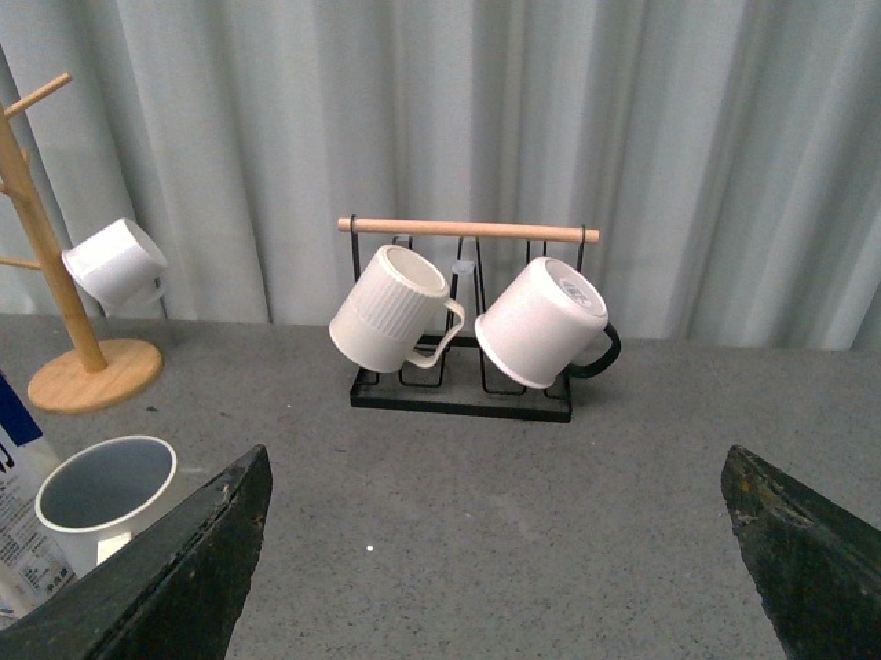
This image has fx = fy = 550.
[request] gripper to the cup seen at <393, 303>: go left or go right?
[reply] Confirmed: left.
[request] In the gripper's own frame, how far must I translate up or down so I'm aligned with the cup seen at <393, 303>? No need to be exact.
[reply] The up/down offset of the cup seen at <393, 303> from the tool axis, in gripper coordinates, is 14 cm down.
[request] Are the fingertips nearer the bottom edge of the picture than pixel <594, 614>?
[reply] No.
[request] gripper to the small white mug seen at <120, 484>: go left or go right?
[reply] Confirmed: left.
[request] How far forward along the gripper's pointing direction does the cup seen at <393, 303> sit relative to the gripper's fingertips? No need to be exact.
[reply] Roughly 35 cm.
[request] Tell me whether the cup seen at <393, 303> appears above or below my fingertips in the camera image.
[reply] In the camera image, the cup seen at <393, 303> is above the fingertips.
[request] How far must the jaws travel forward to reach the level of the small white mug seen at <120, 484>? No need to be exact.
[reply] 20 cm from the fingertips.
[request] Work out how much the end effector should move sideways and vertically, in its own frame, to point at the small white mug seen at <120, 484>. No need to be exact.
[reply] The gripper should go 23 cm to the left and 21 cm down.
